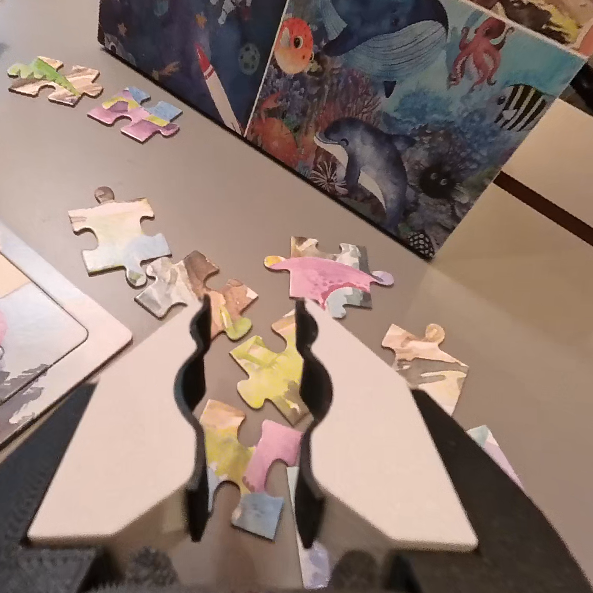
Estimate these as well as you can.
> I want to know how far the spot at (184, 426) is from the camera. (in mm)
78 mm
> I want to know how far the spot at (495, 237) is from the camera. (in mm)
296 mm
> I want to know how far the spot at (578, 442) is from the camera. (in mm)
214 mm
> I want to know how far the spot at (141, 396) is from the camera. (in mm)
85 mm
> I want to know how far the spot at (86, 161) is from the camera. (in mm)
253 mm
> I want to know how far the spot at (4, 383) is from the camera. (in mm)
163 mm
